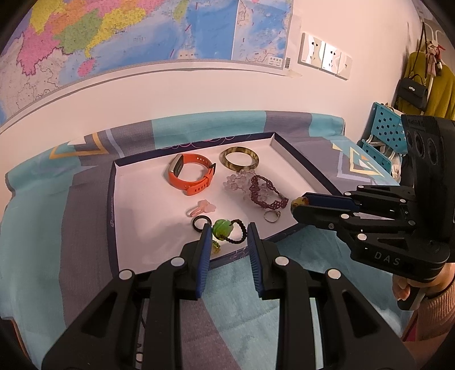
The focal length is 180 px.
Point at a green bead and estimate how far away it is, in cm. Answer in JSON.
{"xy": [221, 229], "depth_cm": 11.9}
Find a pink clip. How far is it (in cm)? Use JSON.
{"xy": [204, 206], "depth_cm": 21.0}
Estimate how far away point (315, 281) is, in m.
0.066
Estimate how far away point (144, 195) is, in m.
0.218
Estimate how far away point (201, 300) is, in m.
0.138
